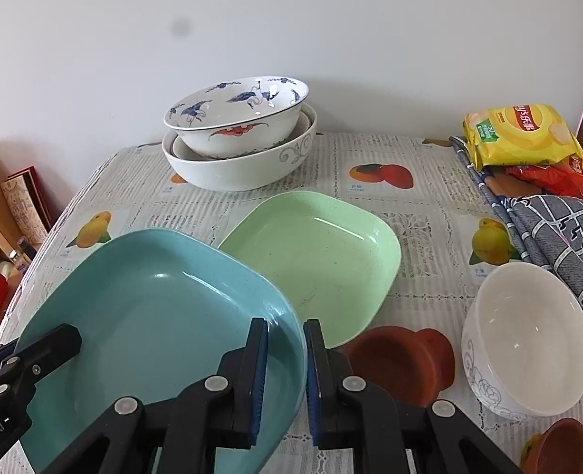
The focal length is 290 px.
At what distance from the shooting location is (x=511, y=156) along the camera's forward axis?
29.8 centimetres

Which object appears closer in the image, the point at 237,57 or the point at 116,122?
the point at 237,57

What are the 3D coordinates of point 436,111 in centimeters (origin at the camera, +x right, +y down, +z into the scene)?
(24.0, -21.0, 41.0)

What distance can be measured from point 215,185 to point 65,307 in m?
0.215

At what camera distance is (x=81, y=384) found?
0.114 meters

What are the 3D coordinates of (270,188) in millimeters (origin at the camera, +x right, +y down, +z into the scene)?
(-25, -58, 351)

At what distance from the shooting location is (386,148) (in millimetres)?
407

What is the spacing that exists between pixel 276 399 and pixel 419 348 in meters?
0.117

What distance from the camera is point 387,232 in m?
0.248

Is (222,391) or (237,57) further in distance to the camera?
(237,57)

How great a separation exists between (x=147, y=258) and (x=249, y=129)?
180 millimetres

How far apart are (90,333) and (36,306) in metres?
0.231

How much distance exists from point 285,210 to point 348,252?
7.5 centimetres

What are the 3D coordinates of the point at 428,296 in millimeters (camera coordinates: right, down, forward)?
(121, 51, 234)

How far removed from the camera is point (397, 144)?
415mm

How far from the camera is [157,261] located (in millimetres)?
150

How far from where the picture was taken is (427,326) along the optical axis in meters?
0.215

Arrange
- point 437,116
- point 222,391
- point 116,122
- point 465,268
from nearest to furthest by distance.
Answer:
1. point 222,391
2. point 465,268
3. point 437,116
4. point 116,122

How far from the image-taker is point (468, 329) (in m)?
0.163

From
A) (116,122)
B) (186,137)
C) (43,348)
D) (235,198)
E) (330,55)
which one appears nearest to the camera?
(43,348)

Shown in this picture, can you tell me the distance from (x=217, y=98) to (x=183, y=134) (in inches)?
5.19

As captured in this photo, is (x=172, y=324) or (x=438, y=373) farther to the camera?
(x=438, y=373)

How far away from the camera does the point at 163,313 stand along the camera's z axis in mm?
137
